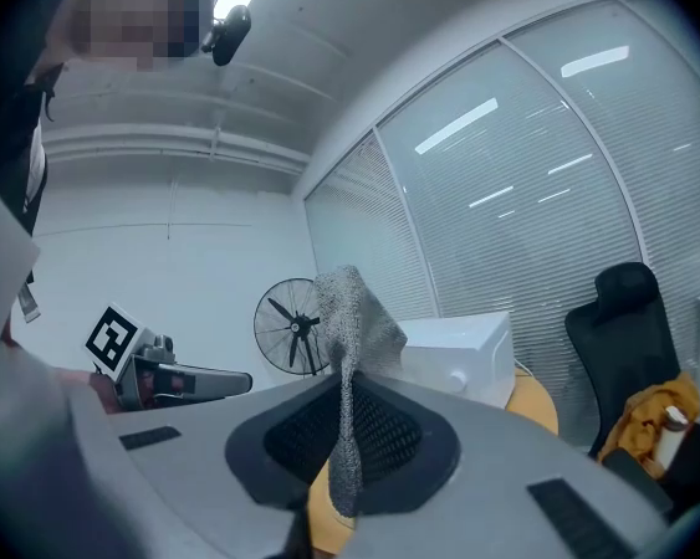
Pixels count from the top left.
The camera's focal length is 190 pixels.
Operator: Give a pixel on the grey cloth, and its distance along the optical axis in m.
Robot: x=352, y=326, 0.11 m
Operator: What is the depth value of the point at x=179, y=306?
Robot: approx. 1.17 m
